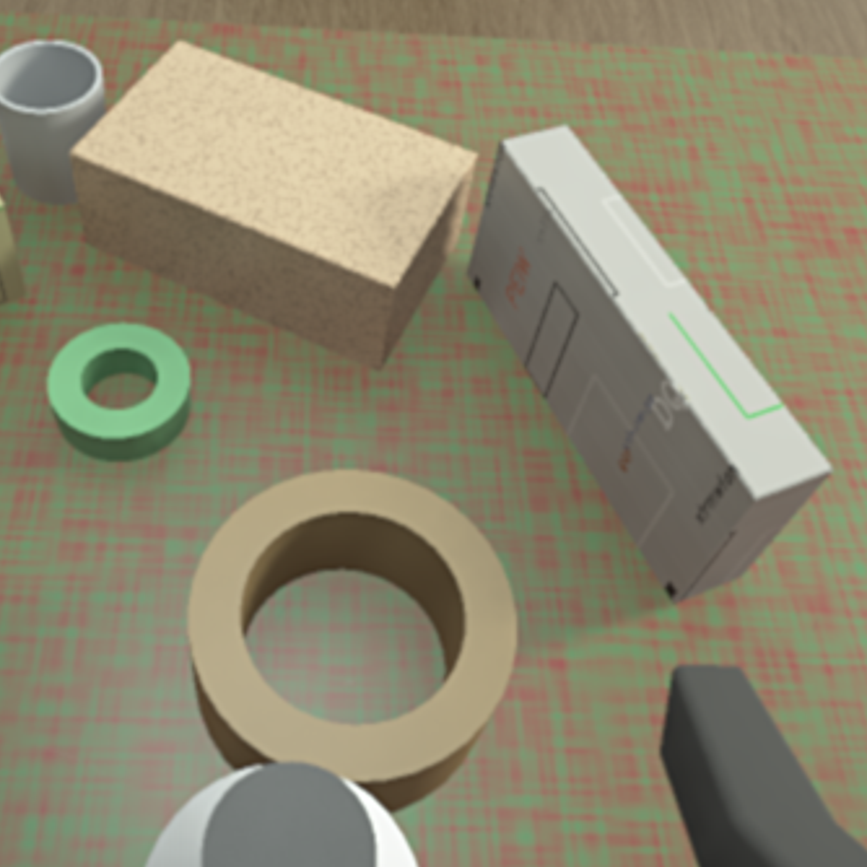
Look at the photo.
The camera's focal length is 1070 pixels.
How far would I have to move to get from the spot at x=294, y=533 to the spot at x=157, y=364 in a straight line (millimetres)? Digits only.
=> 109
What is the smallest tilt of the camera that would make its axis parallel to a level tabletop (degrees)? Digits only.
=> 56
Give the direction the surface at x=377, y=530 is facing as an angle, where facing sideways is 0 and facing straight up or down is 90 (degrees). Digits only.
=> 0
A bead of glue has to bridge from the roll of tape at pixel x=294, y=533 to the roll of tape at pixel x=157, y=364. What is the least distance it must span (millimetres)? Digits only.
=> 62
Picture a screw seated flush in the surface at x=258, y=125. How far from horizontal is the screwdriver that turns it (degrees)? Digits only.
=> 90
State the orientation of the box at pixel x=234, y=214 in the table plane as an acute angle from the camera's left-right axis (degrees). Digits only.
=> 23
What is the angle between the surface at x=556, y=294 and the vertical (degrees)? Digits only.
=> 0
